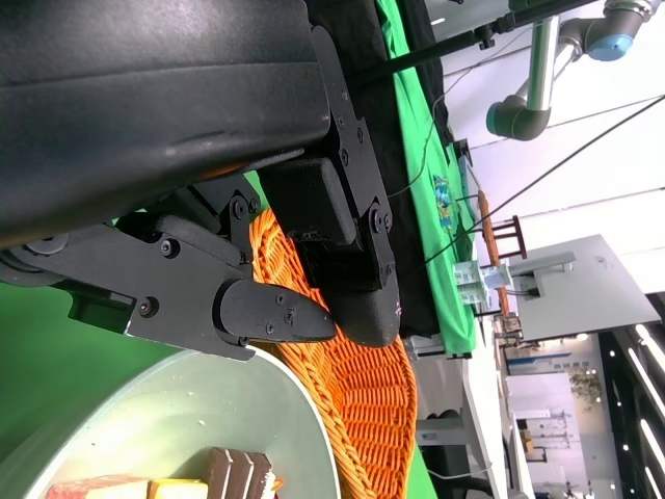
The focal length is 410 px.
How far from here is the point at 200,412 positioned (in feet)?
0.761

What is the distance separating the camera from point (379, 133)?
2.582 feet

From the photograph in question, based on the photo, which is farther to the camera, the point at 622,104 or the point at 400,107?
the point at 622,104

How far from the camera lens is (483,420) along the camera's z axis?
1.188 metres

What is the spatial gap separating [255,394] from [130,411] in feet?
0.209

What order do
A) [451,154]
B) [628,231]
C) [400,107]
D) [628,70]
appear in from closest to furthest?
[400,107] → [451,154] → [628,70] → [628,231]

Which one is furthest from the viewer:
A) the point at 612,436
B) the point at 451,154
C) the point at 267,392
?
the point at 612,436

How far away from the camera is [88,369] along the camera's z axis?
221mm

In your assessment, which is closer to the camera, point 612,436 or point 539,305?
point 539,305

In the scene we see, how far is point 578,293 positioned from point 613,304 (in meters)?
0.102

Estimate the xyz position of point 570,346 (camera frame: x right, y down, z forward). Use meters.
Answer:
(2.716, 1.133, 4.757)

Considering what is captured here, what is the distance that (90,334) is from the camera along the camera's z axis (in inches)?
8.91

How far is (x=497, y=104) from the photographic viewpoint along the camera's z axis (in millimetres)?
1366

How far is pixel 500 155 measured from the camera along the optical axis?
184.1 centimetres

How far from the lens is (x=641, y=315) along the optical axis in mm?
1090

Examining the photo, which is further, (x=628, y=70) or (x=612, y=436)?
(x=612, y=436)

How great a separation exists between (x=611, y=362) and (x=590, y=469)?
4.138ft

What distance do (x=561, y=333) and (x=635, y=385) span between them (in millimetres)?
4595

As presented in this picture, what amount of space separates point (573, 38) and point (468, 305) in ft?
3.350

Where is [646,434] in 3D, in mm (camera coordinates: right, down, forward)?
(3438, 2057, 4519)

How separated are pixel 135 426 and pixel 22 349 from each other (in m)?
0.066

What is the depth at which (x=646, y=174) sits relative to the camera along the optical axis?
168.3 centimetres

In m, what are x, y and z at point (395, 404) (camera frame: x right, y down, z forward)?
(0.061, 0.168, 0.442)
